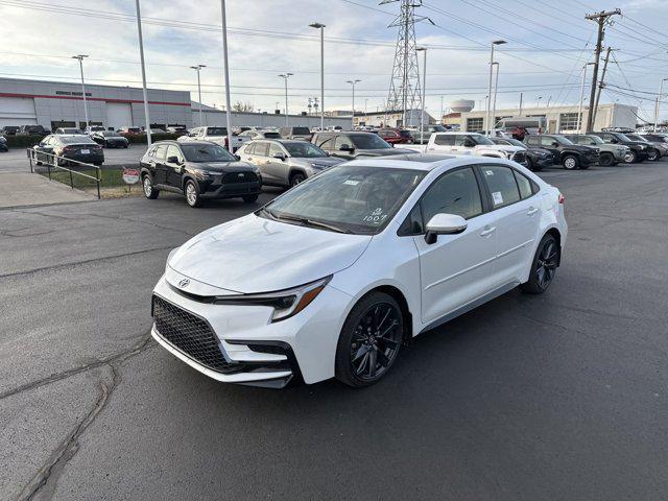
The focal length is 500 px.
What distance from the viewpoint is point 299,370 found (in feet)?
10.2

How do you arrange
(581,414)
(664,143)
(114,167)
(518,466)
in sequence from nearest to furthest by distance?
(518,466), (581,414), (114,167), (664,143)

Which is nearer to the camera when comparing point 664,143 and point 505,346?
point 505,346

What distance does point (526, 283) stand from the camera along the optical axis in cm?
552

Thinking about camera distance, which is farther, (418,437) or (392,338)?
(392,338)

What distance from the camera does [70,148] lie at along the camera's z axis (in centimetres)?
2223

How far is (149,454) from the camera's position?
289 cm

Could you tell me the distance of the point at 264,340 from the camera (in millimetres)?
3068

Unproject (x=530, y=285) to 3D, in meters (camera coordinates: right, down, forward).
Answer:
(2.16, 0.38, 5.52)

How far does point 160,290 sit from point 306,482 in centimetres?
177

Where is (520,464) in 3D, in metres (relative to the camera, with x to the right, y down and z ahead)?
(1.04, 1.19, 2.80)

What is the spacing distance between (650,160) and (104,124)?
70.1 meters

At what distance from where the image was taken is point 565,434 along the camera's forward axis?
3.08m

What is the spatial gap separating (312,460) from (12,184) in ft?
60.0

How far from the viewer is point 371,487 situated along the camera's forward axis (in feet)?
8.63

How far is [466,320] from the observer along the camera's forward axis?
4863mm

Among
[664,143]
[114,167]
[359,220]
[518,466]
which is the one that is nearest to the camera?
[518,466]

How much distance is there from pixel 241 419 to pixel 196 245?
1.41 m

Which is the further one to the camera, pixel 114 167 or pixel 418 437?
pixel 114 167

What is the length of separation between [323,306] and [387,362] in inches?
35.4

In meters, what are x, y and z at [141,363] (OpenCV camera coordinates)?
(-1.53, 0.90, 3.99)

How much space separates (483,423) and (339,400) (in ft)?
3.13

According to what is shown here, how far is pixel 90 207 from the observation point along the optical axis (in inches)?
504
